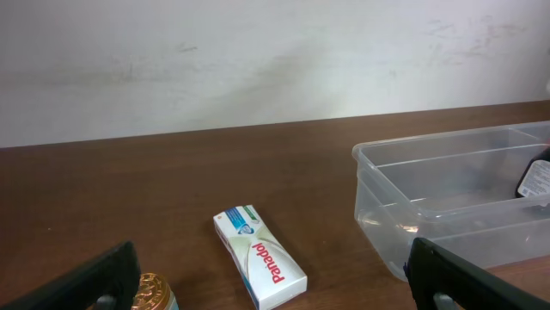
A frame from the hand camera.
Prompt: How far would the fingers have to move in a straight line to touch the gold-capped jar?
Response: I'd put it at 164 mm.

